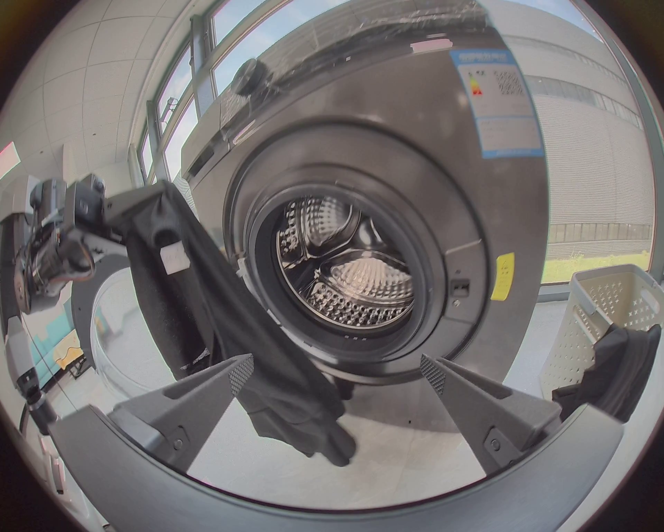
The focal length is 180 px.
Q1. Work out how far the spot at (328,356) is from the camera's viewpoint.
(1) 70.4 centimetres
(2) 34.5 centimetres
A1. 2

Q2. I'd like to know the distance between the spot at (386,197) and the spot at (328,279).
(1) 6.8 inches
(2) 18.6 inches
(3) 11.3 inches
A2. 2

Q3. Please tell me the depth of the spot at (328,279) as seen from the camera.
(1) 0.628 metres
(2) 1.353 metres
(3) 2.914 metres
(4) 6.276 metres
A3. 1

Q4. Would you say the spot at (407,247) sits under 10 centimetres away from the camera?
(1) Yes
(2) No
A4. 2

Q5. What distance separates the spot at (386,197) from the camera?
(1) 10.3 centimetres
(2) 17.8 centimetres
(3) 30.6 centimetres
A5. 2

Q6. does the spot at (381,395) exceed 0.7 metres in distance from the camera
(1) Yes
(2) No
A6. 2

